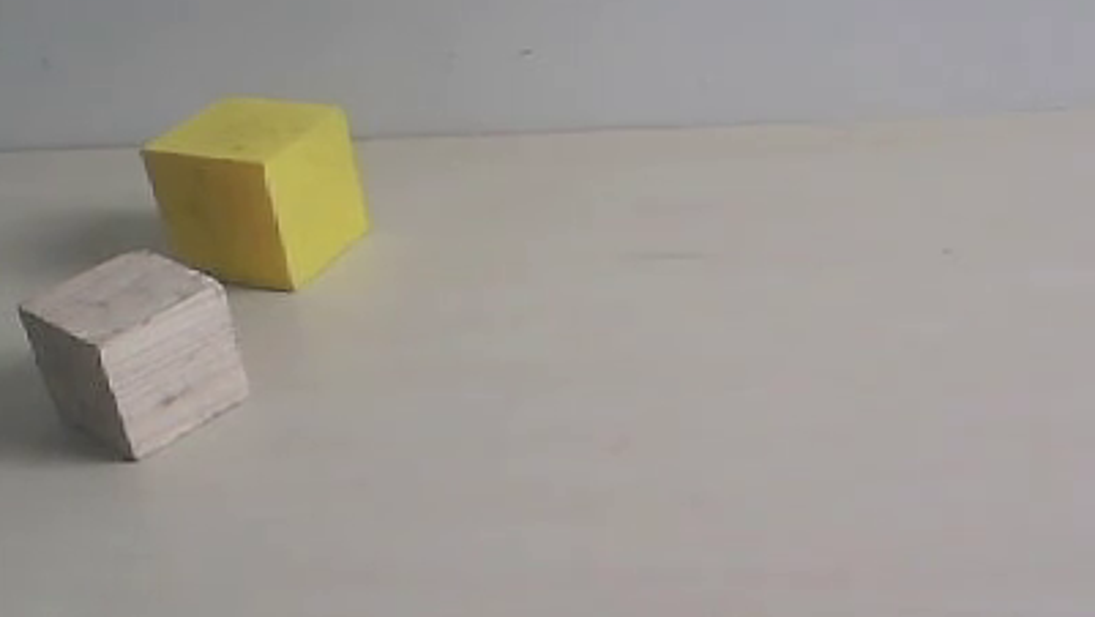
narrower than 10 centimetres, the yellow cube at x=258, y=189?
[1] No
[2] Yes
2

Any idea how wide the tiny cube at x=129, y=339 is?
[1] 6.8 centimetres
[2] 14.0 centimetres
1

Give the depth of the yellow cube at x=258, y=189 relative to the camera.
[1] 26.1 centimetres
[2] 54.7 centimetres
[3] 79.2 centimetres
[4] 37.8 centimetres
2

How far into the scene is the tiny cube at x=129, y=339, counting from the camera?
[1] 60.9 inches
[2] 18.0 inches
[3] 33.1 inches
2

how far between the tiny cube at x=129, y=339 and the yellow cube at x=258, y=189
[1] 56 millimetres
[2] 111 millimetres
2

